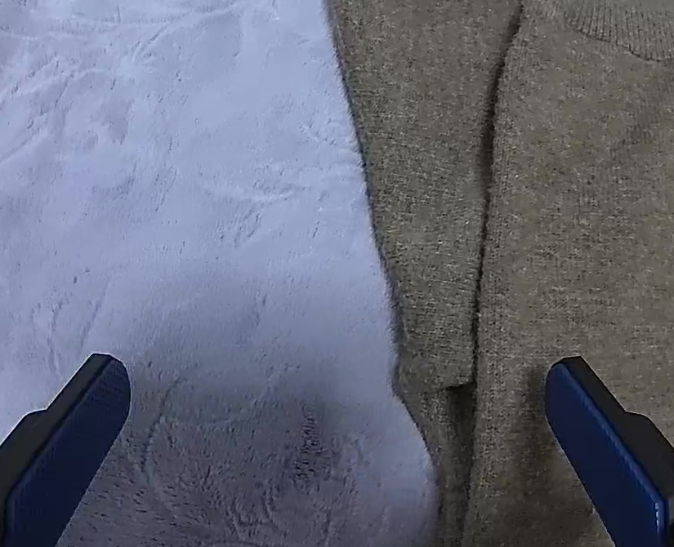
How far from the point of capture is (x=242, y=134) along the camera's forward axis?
6.03 inches

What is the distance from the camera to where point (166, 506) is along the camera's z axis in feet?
0.446

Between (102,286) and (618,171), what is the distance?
0.176 m

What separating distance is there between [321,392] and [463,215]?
0.225 feet

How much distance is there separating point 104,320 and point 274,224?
0.060m

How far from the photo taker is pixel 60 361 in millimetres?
136

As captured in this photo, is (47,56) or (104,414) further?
(47,56)

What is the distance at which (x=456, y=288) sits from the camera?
0.145 meters

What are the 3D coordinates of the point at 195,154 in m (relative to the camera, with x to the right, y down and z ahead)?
(-0.044, -0.036, 0.150)

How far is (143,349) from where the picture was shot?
0.463 ft

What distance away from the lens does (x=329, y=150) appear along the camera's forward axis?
15.7 cm

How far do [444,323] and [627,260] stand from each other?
0.070 m

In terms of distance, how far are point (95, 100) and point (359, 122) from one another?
89 millimetres

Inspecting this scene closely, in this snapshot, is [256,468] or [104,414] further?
[256,468]

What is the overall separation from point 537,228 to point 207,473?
126 mm

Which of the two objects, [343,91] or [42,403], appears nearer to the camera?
[42,403]

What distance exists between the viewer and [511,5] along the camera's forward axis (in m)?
0.165

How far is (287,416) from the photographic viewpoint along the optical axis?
0.145 meters

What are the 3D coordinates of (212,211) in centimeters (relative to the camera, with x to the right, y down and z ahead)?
(-3.8, -1.8, 14.9)

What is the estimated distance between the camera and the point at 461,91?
157mm

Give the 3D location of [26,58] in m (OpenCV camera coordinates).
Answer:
(-0.111, -0.073, 0.143)
